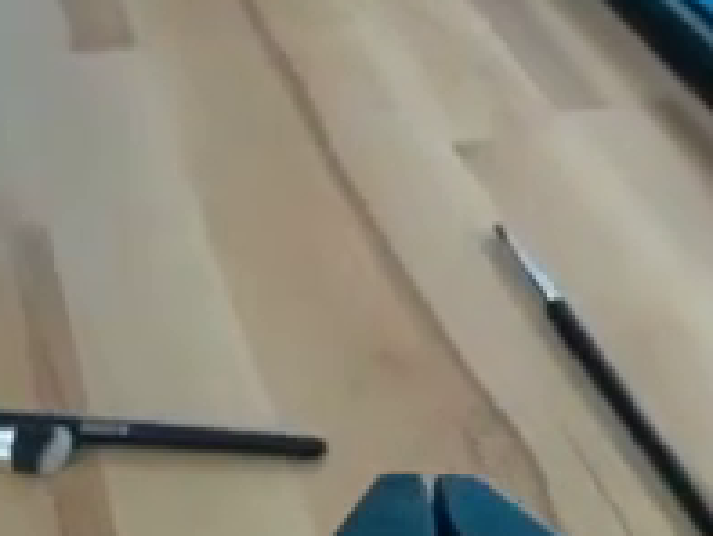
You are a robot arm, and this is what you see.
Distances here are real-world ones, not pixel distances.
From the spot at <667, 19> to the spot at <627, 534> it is 23.4 cm.
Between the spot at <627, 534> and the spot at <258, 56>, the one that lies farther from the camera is the spot at <258, 56>.
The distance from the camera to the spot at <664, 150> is 39.4 cm.
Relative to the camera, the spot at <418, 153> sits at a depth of 38.5 cm.
